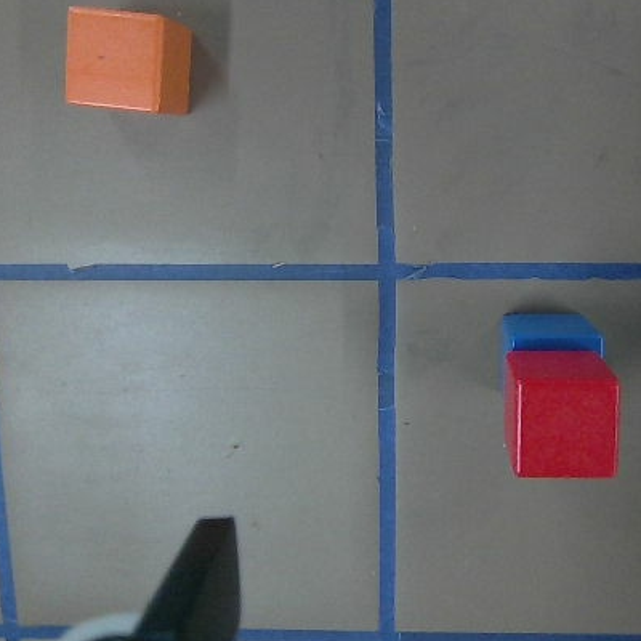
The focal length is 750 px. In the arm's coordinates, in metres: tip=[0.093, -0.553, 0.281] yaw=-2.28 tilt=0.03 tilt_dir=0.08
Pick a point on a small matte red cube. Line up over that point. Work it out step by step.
Small matte red cube: pixel (558, 393)
Spot straight below the gripper: (435, 314)
Error right in the picture ≈ 0.056 m
Error up in the picture ≈ -0.023 m
Picture right, in the arm's axes = (cos(yaw), sin(yaw)) = (cos(-2.28), sin(-2.28)) = (-0.651, -0.759)
Picture up, in the arm's axes = (-sin(yaw), cos(yaw)) = (0.759, -0.651)
Move = error right × picture right + error up × picture up = 0.056 × (-0.651, -0.759) + (-0.023) × (0.759, -0.651) = (-0.054, -0.028) m
New position = tip + move = (0.093, -0.553) + (-0.054, -0.028) = (0.039, -0.581) m
Distance to move = √((-0.054)² + (-0.028)²) = 0.061 m
Lined up before moving (within 0.02 m)? 0.061 ≥ 0.02, so no
